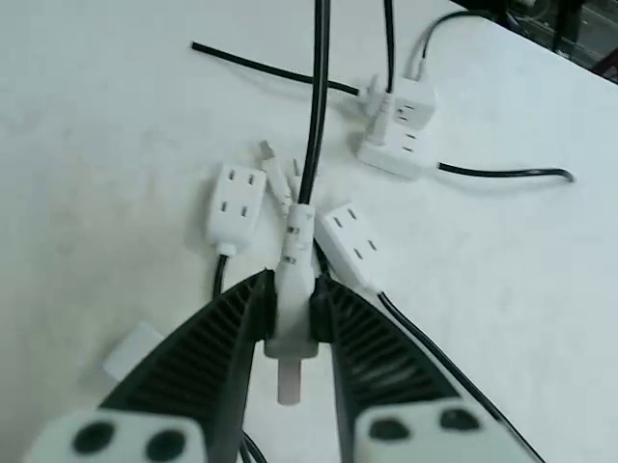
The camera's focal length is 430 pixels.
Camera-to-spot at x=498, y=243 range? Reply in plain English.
The depth is 30.4 centimeters.
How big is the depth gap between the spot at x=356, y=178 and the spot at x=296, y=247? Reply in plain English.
It's 17.5 centimeters deeper.
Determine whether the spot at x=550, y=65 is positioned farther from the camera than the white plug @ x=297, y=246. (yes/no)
Yes.
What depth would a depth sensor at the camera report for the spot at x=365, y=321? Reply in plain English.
Close to 11.0 centimeters.
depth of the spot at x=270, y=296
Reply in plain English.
12.7 centimeters, roughly.
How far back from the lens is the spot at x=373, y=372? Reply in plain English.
Looks like 9.2 centimeters.
